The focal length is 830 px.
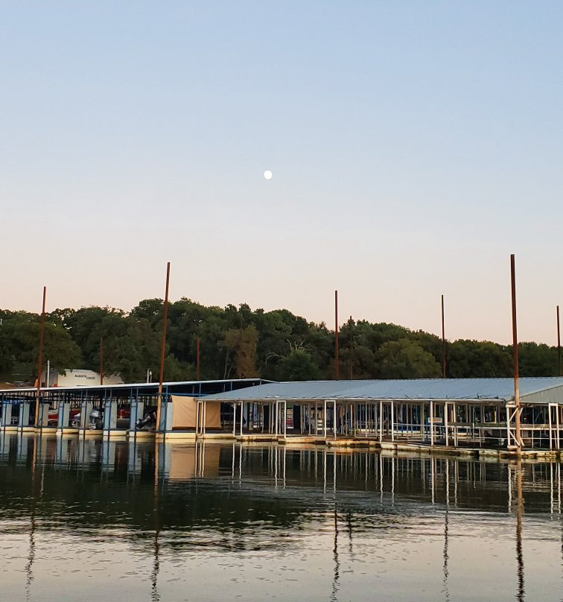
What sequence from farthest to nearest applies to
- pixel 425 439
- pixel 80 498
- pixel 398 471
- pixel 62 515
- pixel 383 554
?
pixel 425 439, pixel 398 471, pixel 80 498, pixel 62 515, pixel 383 554

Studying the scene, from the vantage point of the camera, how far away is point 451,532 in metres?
17.0

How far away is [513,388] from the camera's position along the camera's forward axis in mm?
47344

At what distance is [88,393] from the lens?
2987 inches

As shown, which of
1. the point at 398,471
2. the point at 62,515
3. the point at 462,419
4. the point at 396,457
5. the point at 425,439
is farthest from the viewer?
the point at 462,419

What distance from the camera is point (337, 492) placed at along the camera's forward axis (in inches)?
968

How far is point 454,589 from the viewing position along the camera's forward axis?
39.2ft

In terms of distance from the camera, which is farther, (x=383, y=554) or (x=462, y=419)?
(x=462, y=419)

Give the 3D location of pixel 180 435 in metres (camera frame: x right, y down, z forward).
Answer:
(-7.62, 10.15, 62.94)

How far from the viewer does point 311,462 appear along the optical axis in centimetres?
3869

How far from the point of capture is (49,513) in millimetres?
19188

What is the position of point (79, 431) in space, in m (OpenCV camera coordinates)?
(-17.92, 11.58, 73.88)

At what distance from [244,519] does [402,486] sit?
31.3ft

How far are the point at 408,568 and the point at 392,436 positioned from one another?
3671 cm

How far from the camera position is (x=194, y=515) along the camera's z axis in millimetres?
18984

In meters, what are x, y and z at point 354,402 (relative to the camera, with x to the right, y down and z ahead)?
(5.01, 7.01, 57.50)

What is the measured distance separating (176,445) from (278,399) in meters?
8.36

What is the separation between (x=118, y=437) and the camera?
68875mm

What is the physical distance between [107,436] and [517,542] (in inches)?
2113

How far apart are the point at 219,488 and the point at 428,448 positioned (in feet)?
80.2

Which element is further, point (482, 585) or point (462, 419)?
point (462, 419)

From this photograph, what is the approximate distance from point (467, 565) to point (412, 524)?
4.52 meters

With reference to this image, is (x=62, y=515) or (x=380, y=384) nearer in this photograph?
(x=62, y=515)
